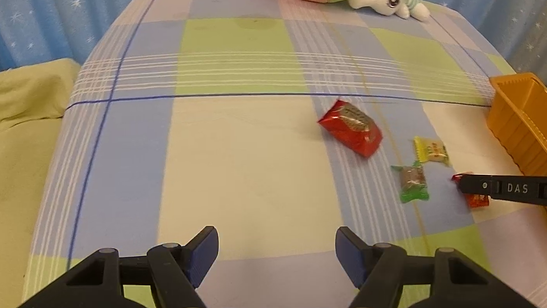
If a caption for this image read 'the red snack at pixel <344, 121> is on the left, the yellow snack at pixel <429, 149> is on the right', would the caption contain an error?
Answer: no
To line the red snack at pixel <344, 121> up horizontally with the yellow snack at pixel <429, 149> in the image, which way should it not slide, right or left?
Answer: left
